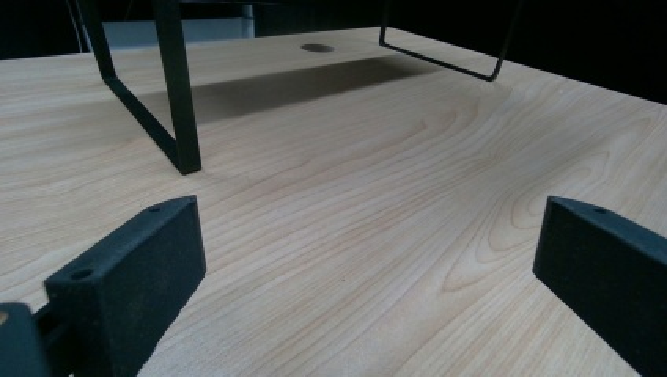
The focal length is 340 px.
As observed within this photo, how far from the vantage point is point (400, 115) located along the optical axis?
1.280 feet

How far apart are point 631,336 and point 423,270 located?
132 mm

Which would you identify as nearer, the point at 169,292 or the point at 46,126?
the point at 169,292

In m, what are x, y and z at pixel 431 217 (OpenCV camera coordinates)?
(0.070, 0.020, 0.244)

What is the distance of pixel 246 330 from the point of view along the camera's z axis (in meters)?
0.163

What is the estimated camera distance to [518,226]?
24.4 cm

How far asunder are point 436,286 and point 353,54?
1.624 feet

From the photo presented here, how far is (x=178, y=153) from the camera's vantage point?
0.256 m

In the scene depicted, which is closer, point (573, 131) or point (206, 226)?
point (206, 226)

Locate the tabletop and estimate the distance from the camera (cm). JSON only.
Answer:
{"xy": [378, 204], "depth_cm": 25.0}

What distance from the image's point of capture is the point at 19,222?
0.211 metres

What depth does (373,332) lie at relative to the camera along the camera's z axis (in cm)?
16.7

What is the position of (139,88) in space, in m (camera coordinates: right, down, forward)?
(-0.223, -0.116, 0.391)

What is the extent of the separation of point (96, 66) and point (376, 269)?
46.4 centimetres

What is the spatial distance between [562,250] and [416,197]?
0.580 feet

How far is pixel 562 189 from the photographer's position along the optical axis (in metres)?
0.290

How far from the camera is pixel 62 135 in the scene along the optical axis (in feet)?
0.978

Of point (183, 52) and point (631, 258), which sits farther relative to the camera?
point (183, 52)
